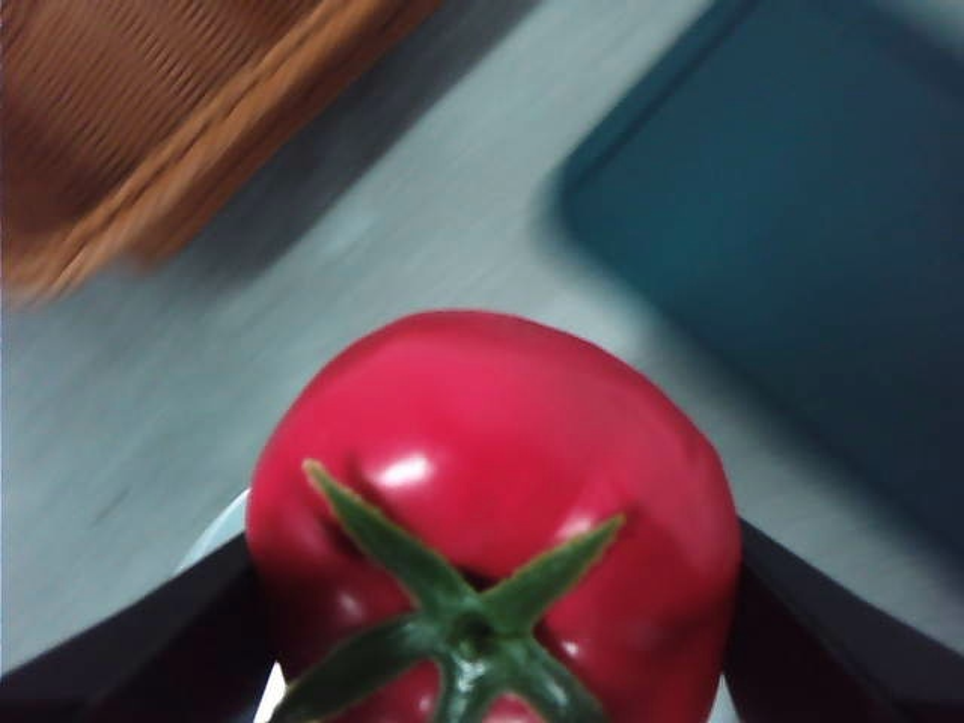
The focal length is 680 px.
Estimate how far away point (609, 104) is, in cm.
26.7
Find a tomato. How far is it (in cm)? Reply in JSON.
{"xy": [497, 436], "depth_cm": 8.4}
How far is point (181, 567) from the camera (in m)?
0.231
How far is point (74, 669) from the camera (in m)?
0.072
